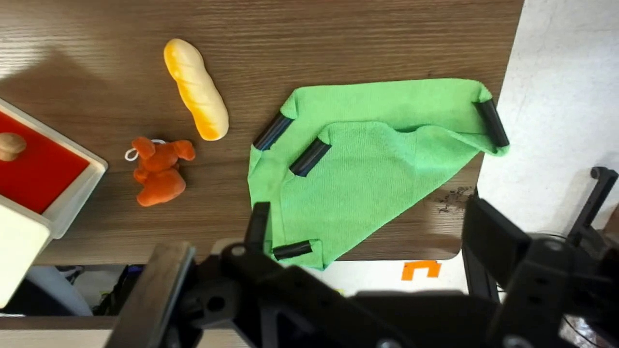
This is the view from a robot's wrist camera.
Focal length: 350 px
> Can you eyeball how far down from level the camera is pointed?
56 degrees
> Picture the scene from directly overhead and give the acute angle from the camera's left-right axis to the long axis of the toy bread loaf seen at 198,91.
75 degrees
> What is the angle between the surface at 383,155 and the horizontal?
1 degree
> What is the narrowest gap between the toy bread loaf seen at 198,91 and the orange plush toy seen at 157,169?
2.5 centimeters
